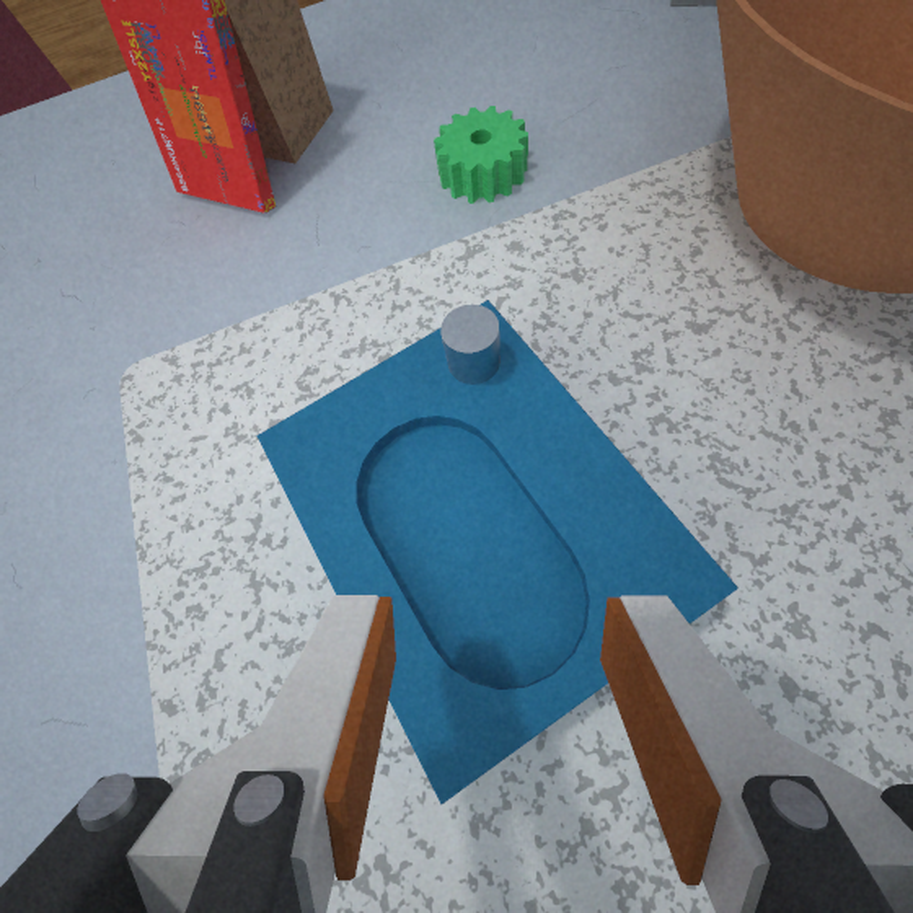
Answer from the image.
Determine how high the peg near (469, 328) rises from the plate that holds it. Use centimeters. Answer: 1.8 cm
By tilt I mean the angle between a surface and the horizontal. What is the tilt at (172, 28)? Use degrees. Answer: 70°
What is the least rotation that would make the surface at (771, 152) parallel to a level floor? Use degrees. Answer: 63°
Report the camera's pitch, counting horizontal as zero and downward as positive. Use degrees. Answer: 67°
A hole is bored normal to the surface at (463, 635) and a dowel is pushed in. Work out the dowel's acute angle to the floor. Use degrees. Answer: 90°
